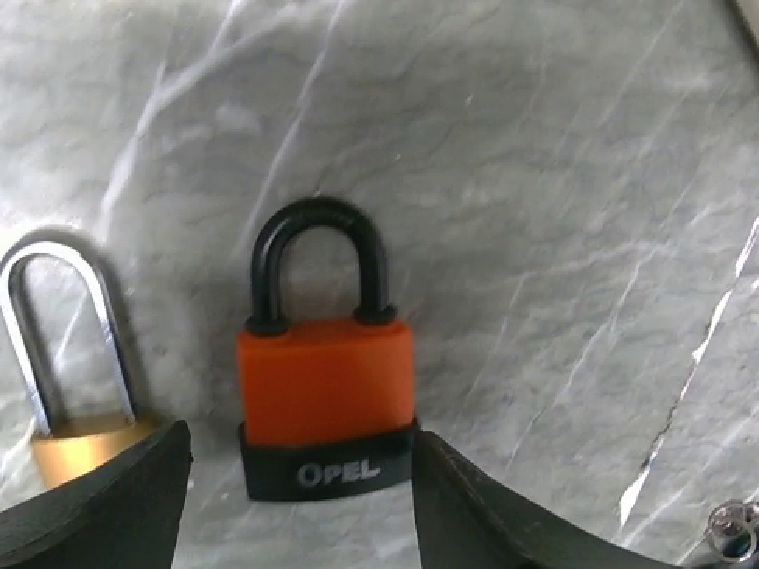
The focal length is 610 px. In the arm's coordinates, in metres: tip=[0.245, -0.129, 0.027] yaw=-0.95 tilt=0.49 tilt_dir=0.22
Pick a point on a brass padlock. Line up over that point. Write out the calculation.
Brass padlock: pixel (83, 453)
Going straight down, the gripper lands at: (300, 441)
Error right in the picture ~ -0.053 m
Error up in the picture ~ -0.003 m
Picture right, in the arm's axes = (cos(yaw), sin(yaw)) = (cos(-0.95), sin(-0.95)) = (0.582, -0.813)
Picture up, in the arm's axes = (-sin(yaw), cos(yaw)) = (0.813, 0.582)
Move = error right * picture right + error up * picture up = -0.053 * (0.582, -0.813) + (-0.003) * (0.813, 0.582) = (-0.033, 0.041) m
Target = tip + move = (0.245, -0.129) + (-0.033, 0.041) = (0.212, -0.088) m
Length of the move = sqrt((-0.033)**2 + 0.041**2) = 0.053 m
Lined up to begin with (within 0.02 m)? 0.053 >= 0.02, so no
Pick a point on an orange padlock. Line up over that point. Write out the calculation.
Orange padlock: pixel (327, 389)
Going straight down, the gripper lands at: (300, 441)
Error right in the picture ~ 0.007 m
Error up in the picture ~ 0.013 m
Picture right, in the arm's axes = (cos(yaw), sin(yaw)) = (cos(-0.95), sin(-0.95)) = (0.582, -0.813)
Picture up, in the arm's axes = (-sin(yaw), cos(yaw)) = (0.813, 0.582)
Move = error right * picture right + error up * picture up = 0.007 * (0.582, -0.813) + 0.013 * (0.813, 0.582) = (0.015, 0.002) m
Target = tip + move = (0.245, -0.129) + (0.015, 0.002) = (0.260, -0.127) m
Length of the move = sqrt(0.015**2 + 0.002**2) = 0.015 m
Lined up to begin with (within 0.02 m)? 0.015 < 0.02, so yes
